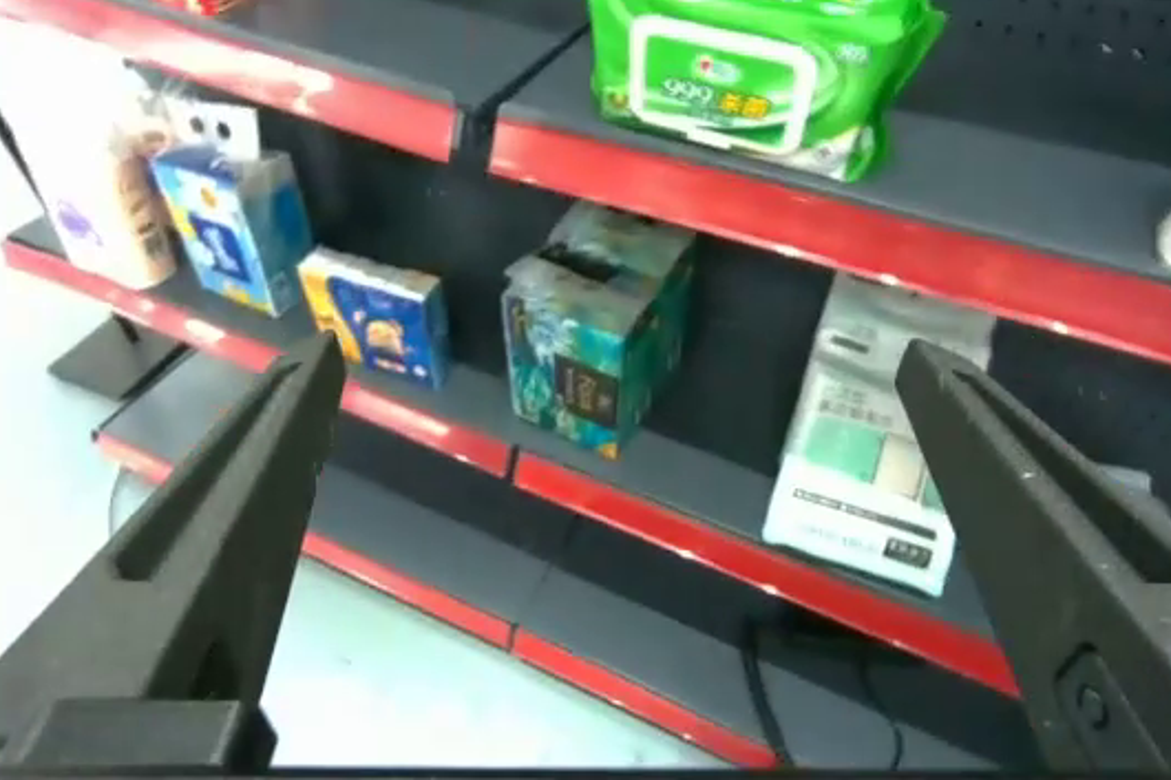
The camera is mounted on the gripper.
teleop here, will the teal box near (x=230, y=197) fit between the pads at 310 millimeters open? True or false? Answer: true
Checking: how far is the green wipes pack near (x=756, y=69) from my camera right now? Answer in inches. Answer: 16.7 inches
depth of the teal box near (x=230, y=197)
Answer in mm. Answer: 780 millimeters
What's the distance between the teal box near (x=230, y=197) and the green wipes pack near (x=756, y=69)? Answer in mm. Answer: 594 millimeters
